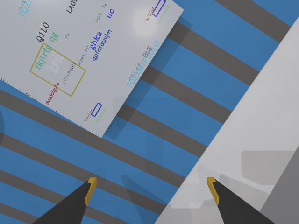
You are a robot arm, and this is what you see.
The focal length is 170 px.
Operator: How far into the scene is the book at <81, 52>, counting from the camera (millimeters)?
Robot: approximately 136 mm
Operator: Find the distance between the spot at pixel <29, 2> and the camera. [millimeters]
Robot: approximately 127 mm
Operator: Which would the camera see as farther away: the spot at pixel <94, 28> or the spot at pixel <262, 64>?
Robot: the spot at pixel <262, 64>
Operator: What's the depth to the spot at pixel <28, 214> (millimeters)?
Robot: approximately 199 mm
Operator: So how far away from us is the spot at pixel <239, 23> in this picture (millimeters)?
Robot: approximately 145 mm
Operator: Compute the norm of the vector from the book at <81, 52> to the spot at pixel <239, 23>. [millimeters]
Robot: approximately 133 mm
